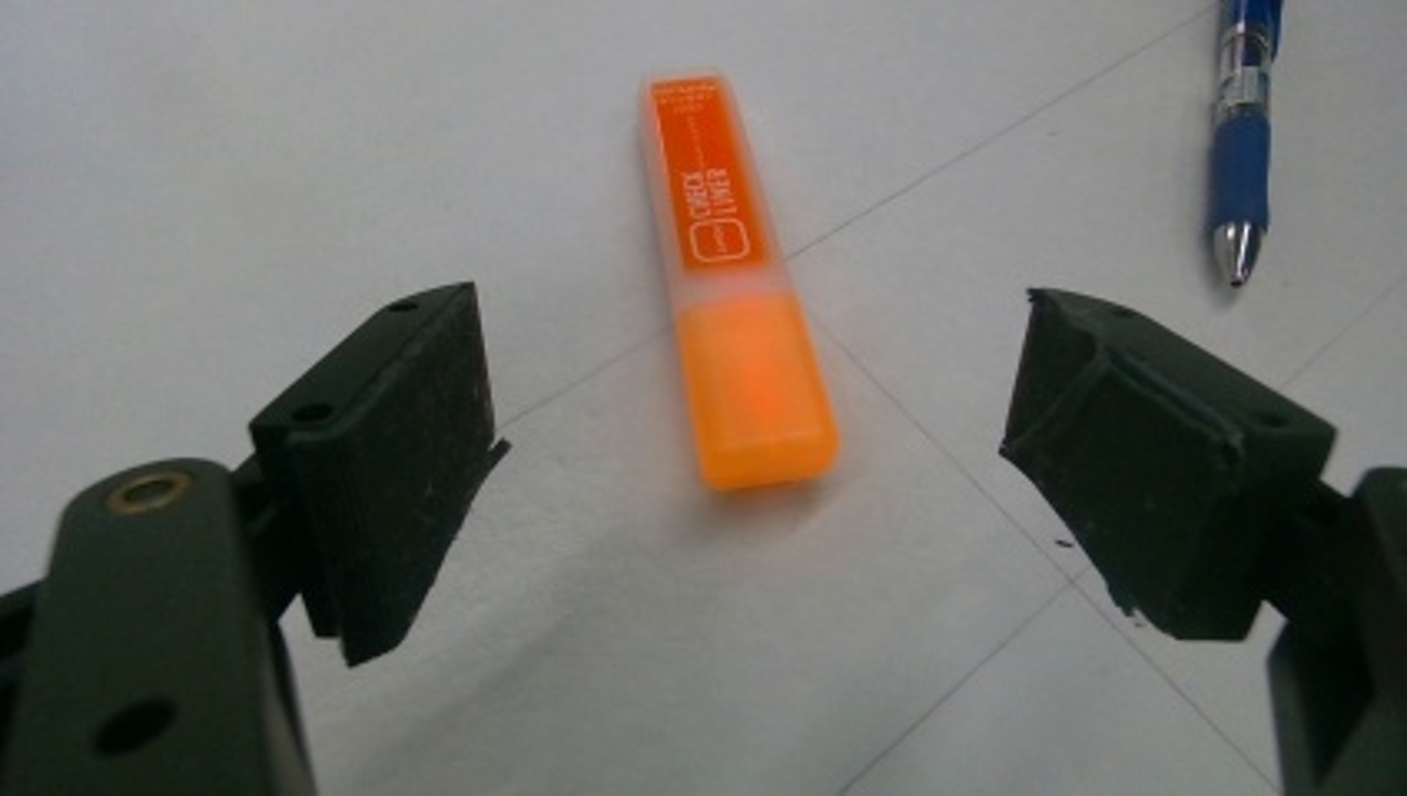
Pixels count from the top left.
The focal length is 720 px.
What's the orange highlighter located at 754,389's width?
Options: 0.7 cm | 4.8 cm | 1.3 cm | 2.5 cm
2.5 cm
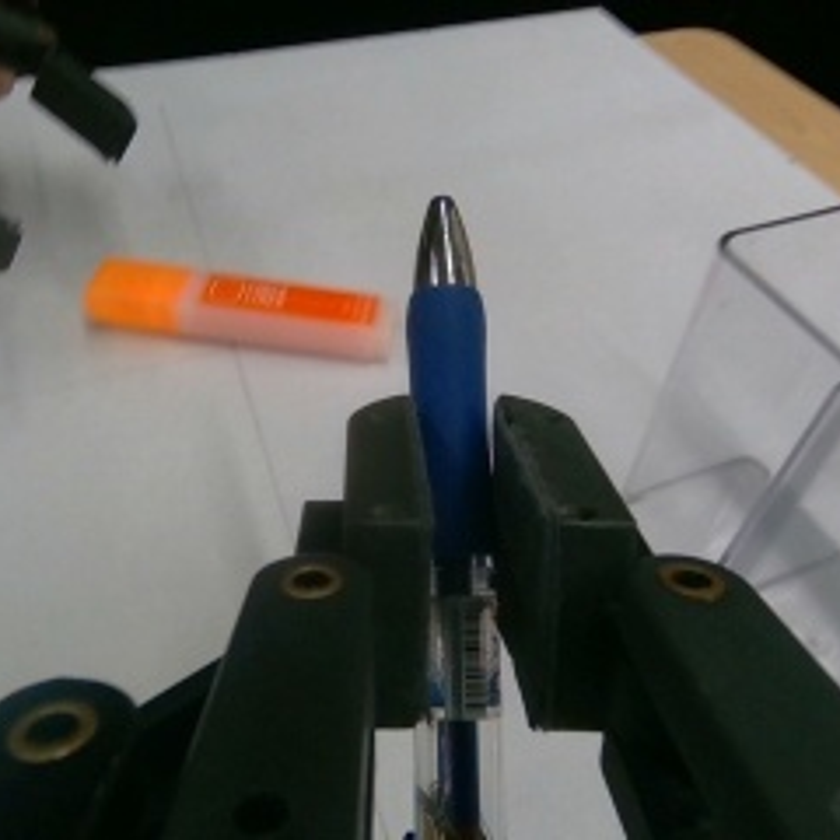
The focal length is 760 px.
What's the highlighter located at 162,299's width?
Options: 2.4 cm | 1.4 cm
2.4 cm
